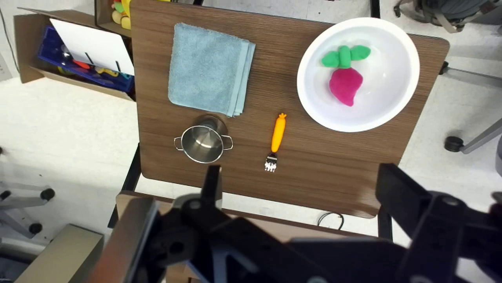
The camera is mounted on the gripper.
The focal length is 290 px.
Question: Before I pick it up, is the metal bowl at (202, 143) wider than 90 mm? True or false?
Answer: True.

Question: Which is farther away in this picture, the table or the white bowl at (392, 94)? Answer in a sentence.
Answer: Between the white bowl at (392, 94) and the table, the one that lies farther from the camera is the table.

Question: Judging from the image, how far is the table at (322, 169) from the cardboard box at (26, 59) in mm? No need to be exact. Answer in a sentence.
Answer: The cardboard box lies at a distance from the table of about 1202 mm.

Question: What depth does the camera see the metal bowl at (202, 143) at in mm? No need to be exact. Answer in a sentence.
Answer: Looking through the camera, the metal bowl at (202, 143) is about 691 mm away.

Question: distance the white bowl at (392, 94) and the metal bowl at (202, 143)
Give it in mm. No need to be exact. Answer in a sentence.
Answer: The white bowl at (392, 94) and the metal bowl at (202, 143) are 422 mm apart.

